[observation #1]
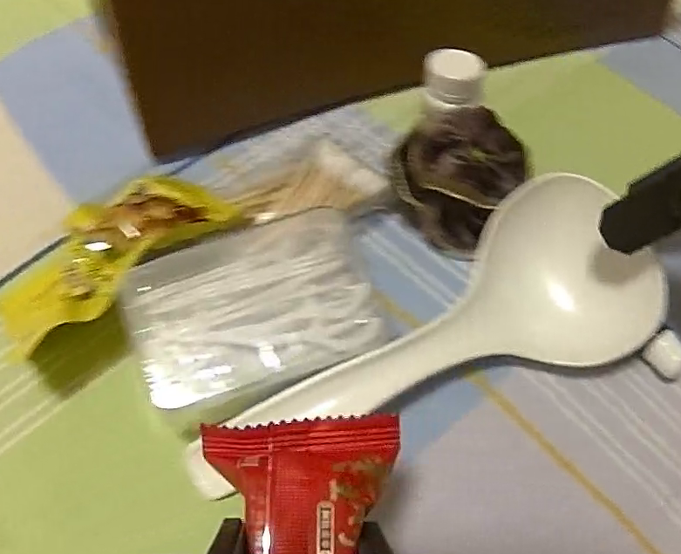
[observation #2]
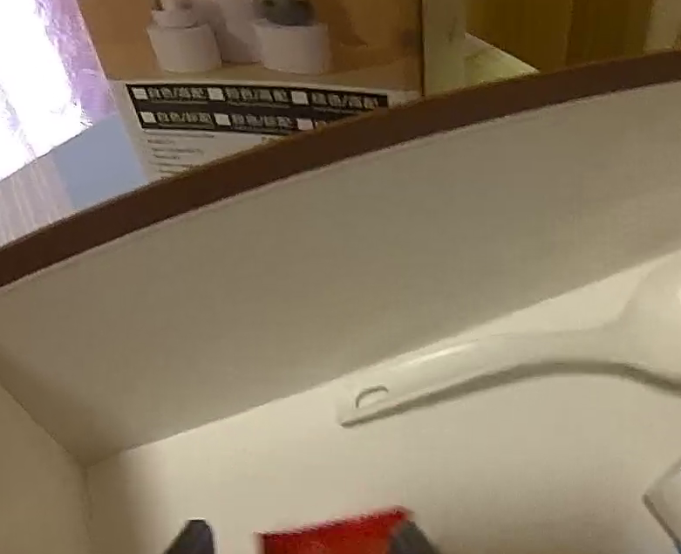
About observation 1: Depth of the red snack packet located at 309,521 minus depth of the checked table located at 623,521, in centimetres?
About -6.8 cm.

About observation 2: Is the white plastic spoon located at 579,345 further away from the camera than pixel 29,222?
Nope.

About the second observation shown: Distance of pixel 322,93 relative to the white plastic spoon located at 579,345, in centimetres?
About 14.1 cm.

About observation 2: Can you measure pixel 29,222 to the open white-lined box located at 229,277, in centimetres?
About 21.1 cm.

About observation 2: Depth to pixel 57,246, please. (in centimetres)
About 16.5 cm.

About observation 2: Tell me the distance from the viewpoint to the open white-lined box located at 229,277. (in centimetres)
About 19.5 cm.

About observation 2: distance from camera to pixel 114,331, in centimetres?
About 19.3 cm.

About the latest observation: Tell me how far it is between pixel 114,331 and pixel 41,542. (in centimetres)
About 6.9 cm.

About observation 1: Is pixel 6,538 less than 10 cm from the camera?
Nope.

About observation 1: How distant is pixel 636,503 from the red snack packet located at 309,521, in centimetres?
About 13.7 cm.

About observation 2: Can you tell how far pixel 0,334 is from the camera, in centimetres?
About 17.4 cm.

